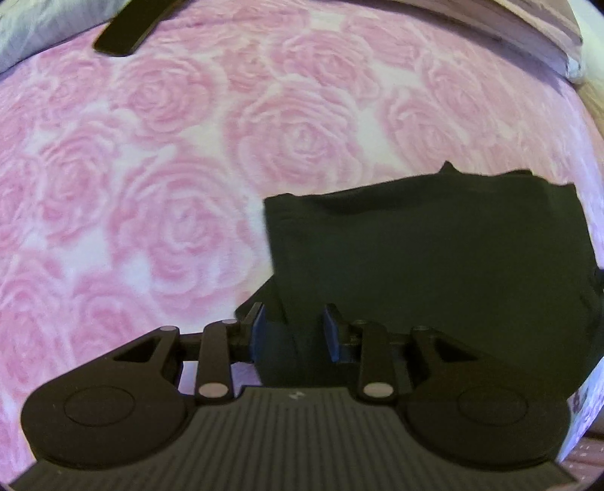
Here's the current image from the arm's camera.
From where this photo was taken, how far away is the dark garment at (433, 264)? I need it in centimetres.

19.6 cm

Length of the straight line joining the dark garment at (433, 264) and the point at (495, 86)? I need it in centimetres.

36.8 cm

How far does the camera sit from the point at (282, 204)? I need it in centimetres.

21.0 cm

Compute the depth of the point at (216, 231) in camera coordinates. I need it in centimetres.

20.4 cm

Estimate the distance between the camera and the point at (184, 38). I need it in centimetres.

23.9 cm

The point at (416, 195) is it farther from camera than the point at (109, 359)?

yes

